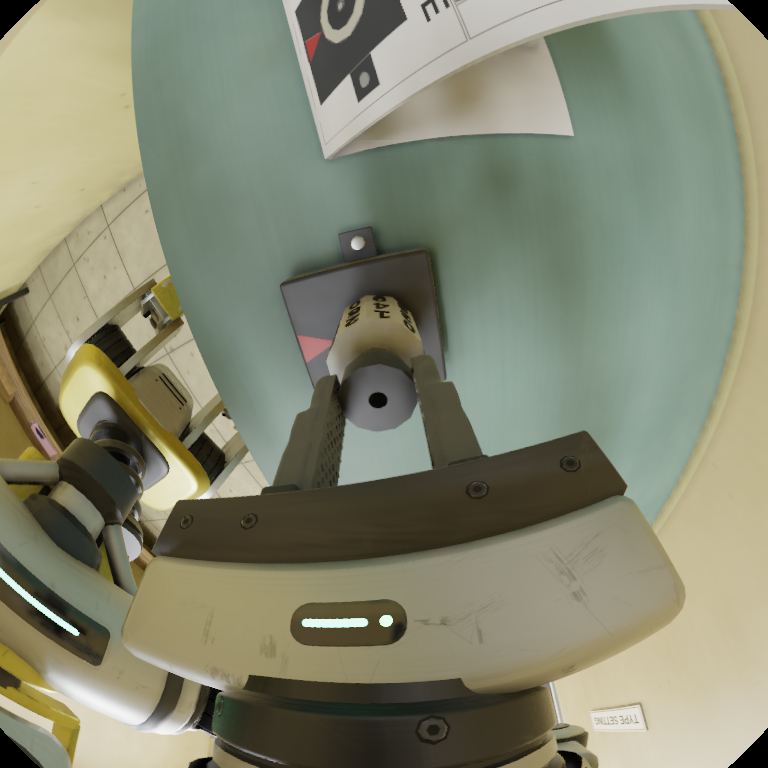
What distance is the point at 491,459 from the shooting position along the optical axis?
0.063 metres

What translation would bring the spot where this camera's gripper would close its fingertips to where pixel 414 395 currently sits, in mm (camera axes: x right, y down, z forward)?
(17, 6, -15)

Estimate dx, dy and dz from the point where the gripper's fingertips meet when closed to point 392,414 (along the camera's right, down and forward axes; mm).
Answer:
(7, 15, -10)

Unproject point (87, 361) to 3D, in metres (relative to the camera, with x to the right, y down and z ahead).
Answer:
(-0.388, -0.029, 0.274)

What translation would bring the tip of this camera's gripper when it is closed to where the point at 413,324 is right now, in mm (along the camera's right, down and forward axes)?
(21, -35, 29)

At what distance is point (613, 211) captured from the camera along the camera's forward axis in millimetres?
185

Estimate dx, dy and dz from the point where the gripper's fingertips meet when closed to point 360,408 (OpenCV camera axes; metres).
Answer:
(-0.008, 0.012, -0.012)

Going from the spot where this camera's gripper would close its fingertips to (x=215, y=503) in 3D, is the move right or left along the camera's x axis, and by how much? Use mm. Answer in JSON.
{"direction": "left", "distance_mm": 41}

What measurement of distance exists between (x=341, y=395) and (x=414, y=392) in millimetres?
32

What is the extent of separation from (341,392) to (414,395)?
0.032 m

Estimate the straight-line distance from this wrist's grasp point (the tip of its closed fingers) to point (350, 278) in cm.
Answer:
8.3

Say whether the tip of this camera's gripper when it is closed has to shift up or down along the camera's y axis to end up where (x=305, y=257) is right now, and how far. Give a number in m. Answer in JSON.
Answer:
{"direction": "up", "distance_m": 0.091}

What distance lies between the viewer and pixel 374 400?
146 millimetres

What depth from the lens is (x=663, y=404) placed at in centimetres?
28.7

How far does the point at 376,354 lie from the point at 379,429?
0.036 meters

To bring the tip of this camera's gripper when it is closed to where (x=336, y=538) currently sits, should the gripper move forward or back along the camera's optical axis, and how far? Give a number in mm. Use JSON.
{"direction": "back", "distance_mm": 98}

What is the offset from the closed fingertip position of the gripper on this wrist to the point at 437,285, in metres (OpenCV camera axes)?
(0.043, -0.073, 0.069)

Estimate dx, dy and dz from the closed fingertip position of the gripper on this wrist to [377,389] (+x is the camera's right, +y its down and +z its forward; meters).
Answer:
(0.000, 0.003, -0.017)

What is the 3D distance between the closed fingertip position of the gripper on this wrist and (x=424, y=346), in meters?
0.079

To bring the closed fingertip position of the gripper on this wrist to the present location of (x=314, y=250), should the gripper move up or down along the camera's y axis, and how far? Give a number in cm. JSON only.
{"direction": "up", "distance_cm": 9.6}
